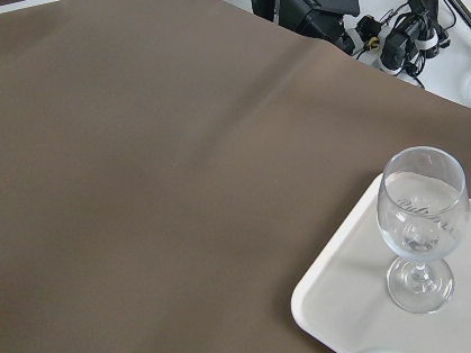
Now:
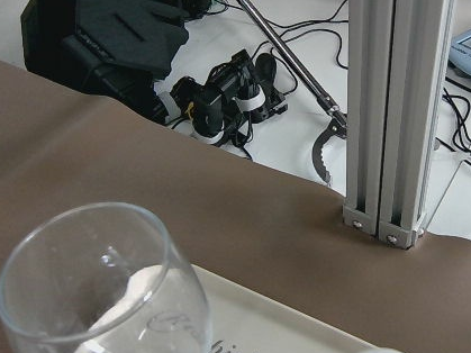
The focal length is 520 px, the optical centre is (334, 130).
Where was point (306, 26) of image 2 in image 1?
out of view
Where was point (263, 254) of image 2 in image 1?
hidden
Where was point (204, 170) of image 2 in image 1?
[403, 101]
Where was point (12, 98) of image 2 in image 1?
[252, 38]
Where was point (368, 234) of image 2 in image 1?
out of view
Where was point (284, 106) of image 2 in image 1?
[448, 41]
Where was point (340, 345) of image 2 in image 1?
out of view
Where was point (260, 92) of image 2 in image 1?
[435, 34]
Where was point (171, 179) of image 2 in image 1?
[381, 107]
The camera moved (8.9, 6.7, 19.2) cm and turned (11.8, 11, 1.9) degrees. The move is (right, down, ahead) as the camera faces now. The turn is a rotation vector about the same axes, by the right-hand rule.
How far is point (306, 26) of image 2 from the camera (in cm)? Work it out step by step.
Same point in image 1: out of view, so can't triangulate
Estimated depth ≈ 96.7 cm
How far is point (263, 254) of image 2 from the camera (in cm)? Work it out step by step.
Same point in image 1: hidden, so can't triangulate
Estimated depth ≈ 44.1 cm
